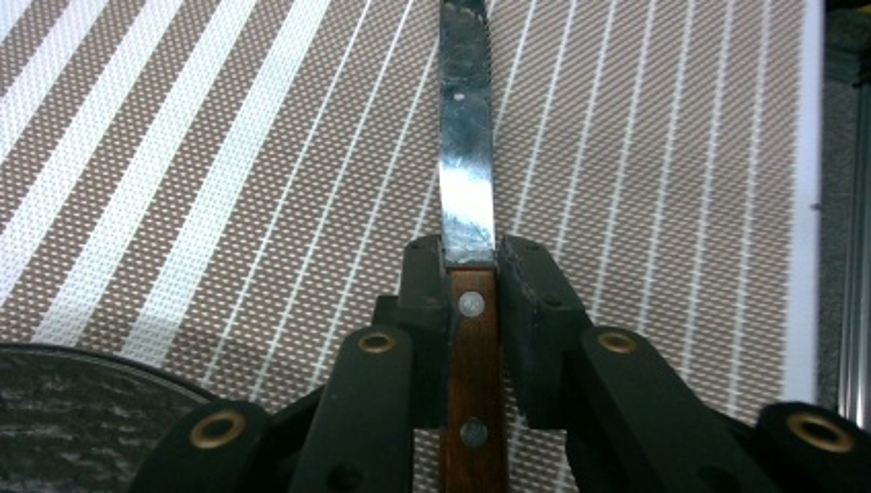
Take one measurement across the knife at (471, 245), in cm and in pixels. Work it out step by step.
Real span ≈ 1.1 cm
Edges: (442, 245), (494, 245)
Apparent span = 494 - 442 = 52 px
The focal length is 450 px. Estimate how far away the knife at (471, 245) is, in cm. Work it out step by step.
Depth = focal length × real span / apparent span = 450 × 1.1 / 52 = 9.5 cm
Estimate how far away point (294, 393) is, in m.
0.109
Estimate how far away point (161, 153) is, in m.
0.128
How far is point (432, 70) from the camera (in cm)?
13.8
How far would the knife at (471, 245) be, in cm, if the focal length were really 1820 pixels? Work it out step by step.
Depth = focal length × real span / apparent span = 1820 × 1.1 / 52 = 38.5 cm
